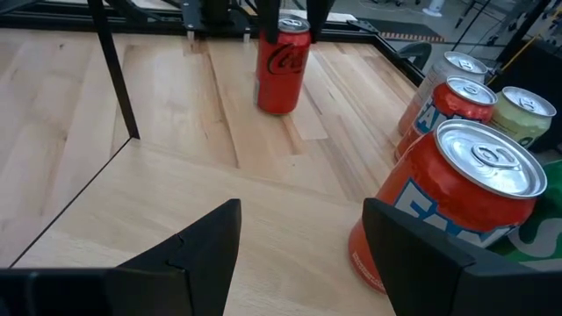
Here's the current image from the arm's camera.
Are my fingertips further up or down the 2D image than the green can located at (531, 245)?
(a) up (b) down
a
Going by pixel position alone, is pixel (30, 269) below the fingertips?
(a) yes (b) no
a
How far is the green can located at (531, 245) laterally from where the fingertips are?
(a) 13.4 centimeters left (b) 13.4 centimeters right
b
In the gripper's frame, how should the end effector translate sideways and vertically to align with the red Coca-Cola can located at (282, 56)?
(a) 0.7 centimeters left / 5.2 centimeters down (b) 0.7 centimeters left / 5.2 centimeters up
b
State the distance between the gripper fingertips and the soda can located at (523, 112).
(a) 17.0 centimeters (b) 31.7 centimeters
b
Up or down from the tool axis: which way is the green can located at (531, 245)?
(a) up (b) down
b
